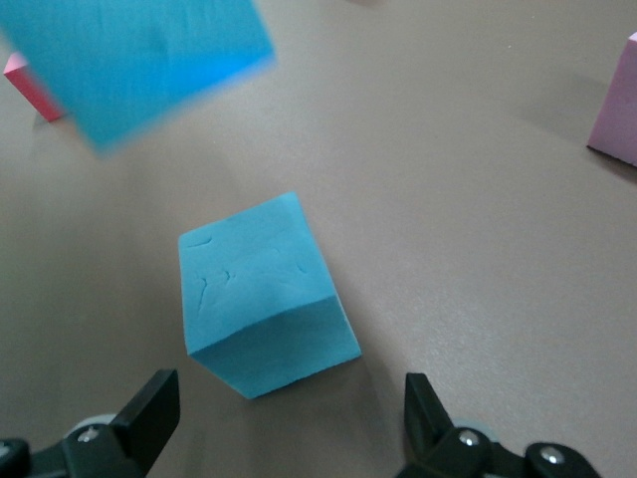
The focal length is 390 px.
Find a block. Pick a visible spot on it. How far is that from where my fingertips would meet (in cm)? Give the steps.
Where the fingertips would meet: at (295, 380), depth: about 16.4 cm
Block: at (266, 324), depth: about 13.8 cm
Forward = object depth - fingertip depth = 13.8 - 16.4 = -2.6 cm
Right of the fingertips: about -0.9 cm
Down from the fingertips: about -3.0 cm
Distance = sqrt(forward^2 + right^2 + down^2) = sqrt((-2.6)^2 + (-0.9)^2 + (-3.0)^2) = 4.1 cm
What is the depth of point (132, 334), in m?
0.22
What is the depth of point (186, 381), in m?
0.20
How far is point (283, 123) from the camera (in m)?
0.32
